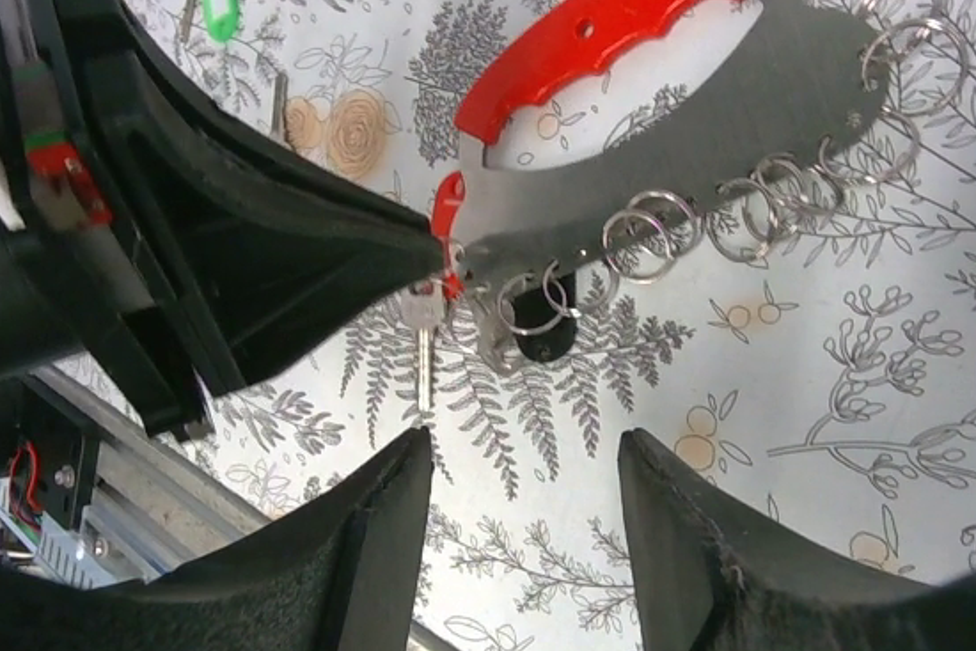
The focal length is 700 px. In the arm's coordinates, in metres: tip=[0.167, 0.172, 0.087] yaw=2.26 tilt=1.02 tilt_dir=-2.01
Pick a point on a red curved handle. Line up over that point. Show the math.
Red curved handle: pixel (632, 6)
Where the gripper would land: (678, 416)
Error right in the image ≈ -0.013 m
Error up in the image ≈ 0.130 m
Image right, in the arm's axes = (cos(yaw), sin(yaw)) = (cos(2.26), sin(2.26)) = (-0.636, 0.772)
Image up, in the arm's axes = (-sin(yaw), cos(yaw)) = (-0.772, -0.636)
Move = error right × image right + error up × image up = -0.013 × (-0.636, 0.772) + 0.130 × (-0.772, -0.636) = (-0.092, -0.093) m
Goal = tip + move = (0.167, 0.172) + (-0.092, -0.093) = (0.075, 0.079) m
Length of the move = √((-0.092)² + (-0.093)²) = 0.131 m
Lined up to begin with (within 0.02 m)? 0.131 ≥ 0.02, so no
